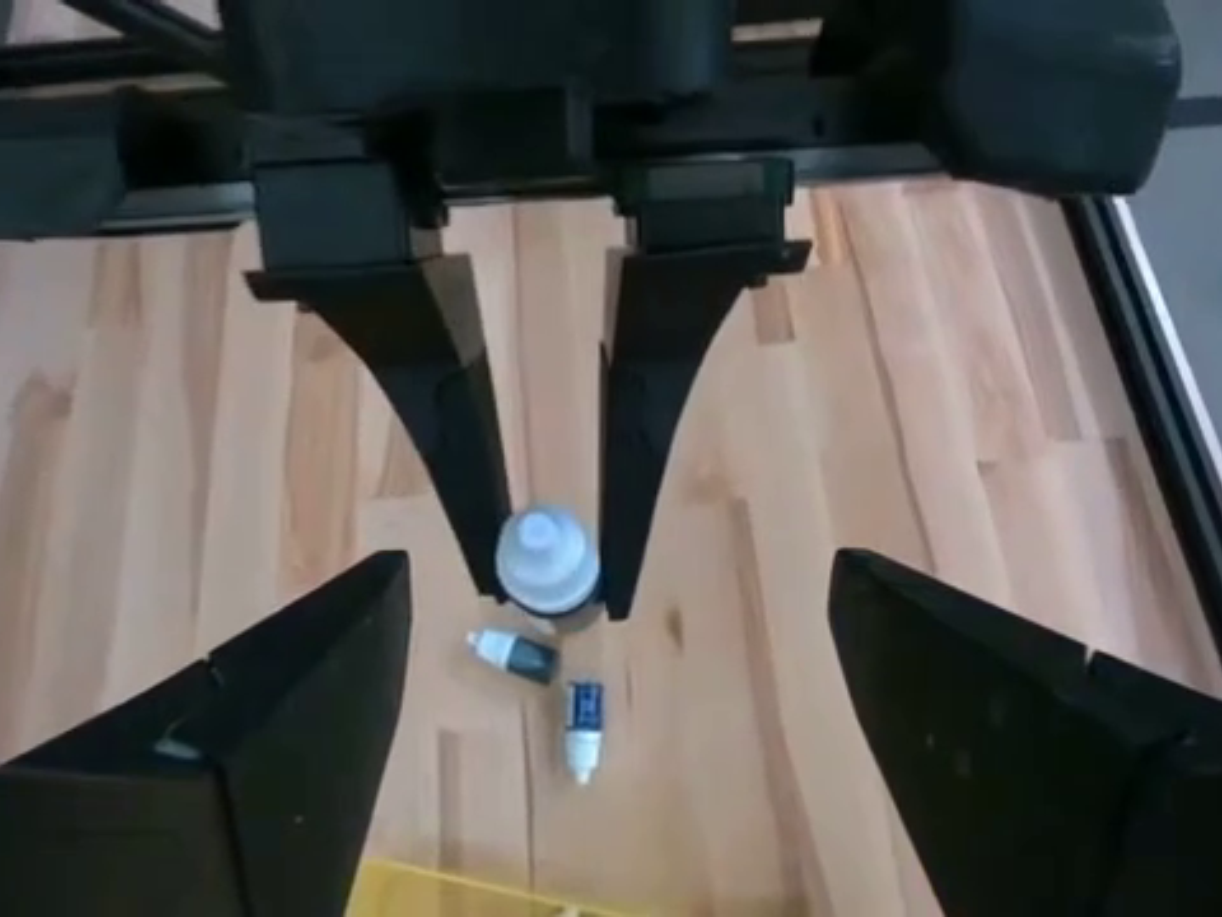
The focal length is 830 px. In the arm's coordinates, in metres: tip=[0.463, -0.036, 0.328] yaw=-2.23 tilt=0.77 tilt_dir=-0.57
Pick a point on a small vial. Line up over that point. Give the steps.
Small vial: at (584, 709)
Going straight down, the gripper lands at: (638, 757)
Error right in the picture ≈ -0.027 m
Error up in the picture ≈ 0.021 m
Picture right, in the arm's axes = (cos(yaw), sin(yaw)) = (cos(-2.23), sin(-2.23)) = (-0.612, -0.790)
Picture up, in the arm's axes = (-sin(yaw), cos(yaw)) = (0.790, -0.612)
Move = error right × picture right + error up × picture up = -0.027 × (-0.612, -0.790) + 0.021 × (0.790, -0.612) = (0.033, 0.008) m
Target = tip + move = (0.463, -0.036) + (0.033, 0.008) = (0.496, -0.028) m
Distance to move = √(0.033² + 0.008²) = 0.034 m
Lined up before moving (within 0.02 m)? 0.034 ≥ 0.02, so no
